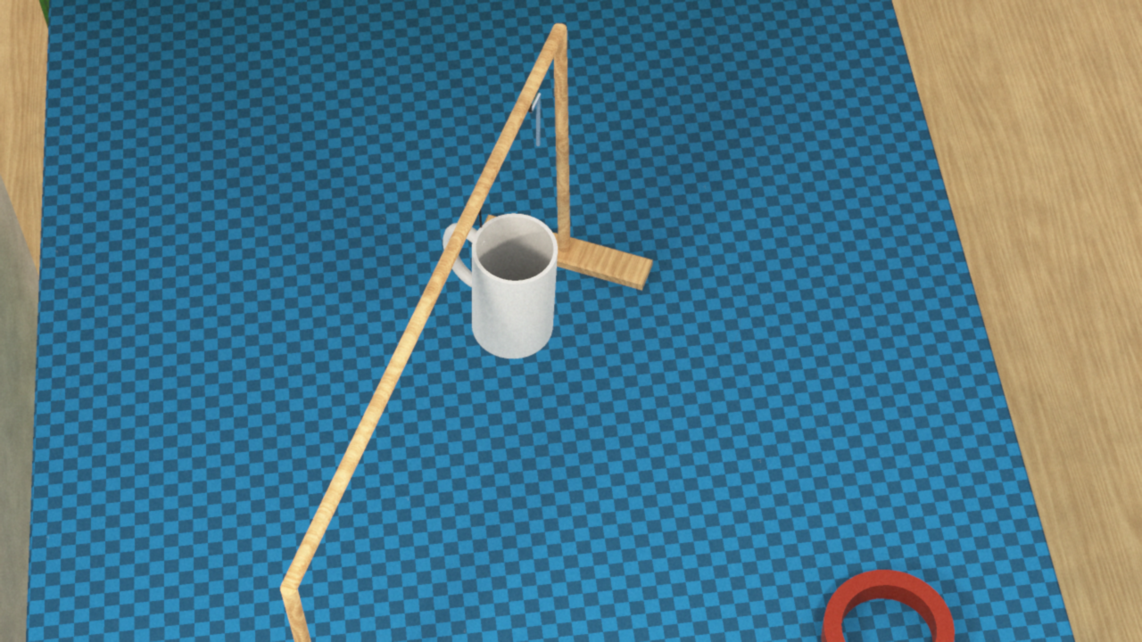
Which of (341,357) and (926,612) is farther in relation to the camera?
(341,357)

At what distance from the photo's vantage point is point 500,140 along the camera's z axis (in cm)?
156.2

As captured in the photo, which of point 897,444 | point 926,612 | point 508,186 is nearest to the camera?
point 926,612

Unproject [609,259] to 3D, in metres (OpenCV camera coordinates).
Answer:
(0.035, -0.056, 1.865)

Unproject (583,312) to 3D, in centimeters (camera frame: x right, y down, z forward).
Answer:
(1.2, -0.8, 184.6)

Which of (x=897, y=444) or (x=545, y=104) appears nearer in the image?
(x=897, y=444)

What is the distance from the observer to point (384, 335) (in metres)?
1.834

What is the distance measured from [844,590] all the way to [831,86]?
0.562m

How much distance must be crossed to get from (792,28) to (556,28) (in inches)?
18.88

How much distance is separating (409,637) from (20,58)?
1601 mm

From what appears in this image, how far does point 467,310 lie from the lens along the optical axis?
1849mm

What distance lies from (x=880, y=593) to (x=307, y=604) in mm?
468

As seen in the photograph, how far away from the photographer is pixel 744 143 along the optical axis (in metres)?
1.958

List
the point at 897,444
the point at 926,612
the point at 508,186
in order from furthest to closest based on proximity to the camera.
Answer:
the point at 508,186
the point at 897,444
the point at 926,612

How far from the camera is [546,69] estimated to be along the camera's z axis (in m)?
1.608

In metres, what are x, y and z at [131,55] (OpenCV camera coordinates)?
(-0.435, -0.263, 2.029)

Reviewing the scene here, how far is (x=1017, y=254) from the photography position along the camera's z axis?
2.752m

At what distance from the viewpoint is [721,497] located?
5.694 feet

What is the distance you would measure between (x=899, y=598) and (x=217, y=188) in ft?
2.439

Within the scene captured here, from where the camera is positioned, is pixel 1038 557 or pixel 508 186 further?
pixel 508 186

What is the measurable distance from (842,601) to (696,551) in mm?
131

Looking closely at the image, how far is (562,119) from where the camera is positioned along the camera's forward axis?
1.718 meters

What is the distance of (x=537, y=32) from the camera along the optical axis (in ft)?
6.699
